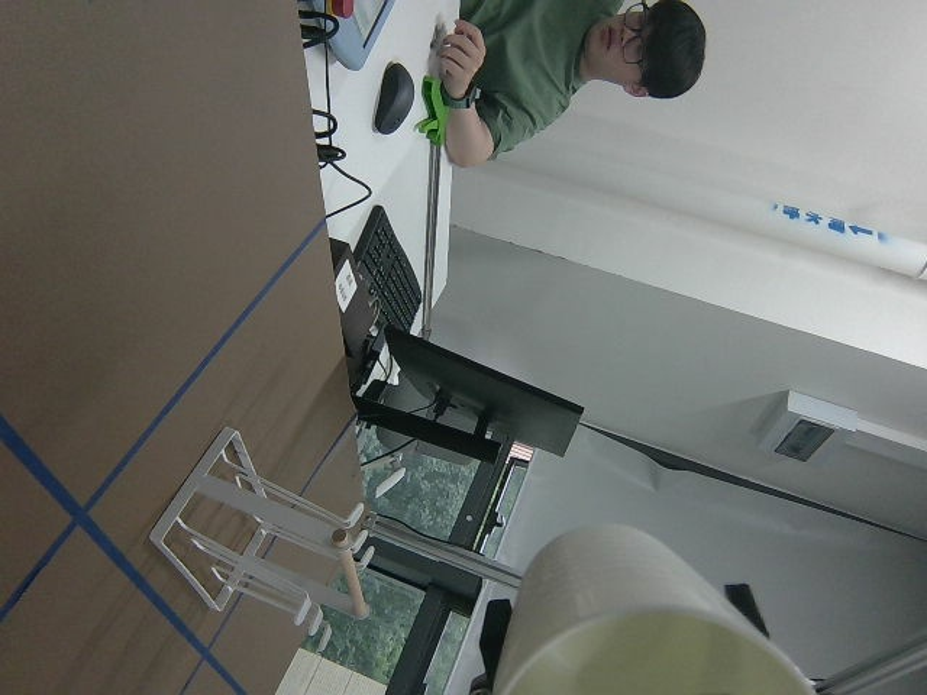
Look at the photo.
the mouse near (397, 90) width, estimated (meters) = 0.056
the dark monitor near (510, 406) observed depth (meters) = 1.064
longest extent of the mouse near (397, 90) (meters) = 0.104
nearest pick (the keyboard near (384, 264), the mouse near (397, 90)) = mouse
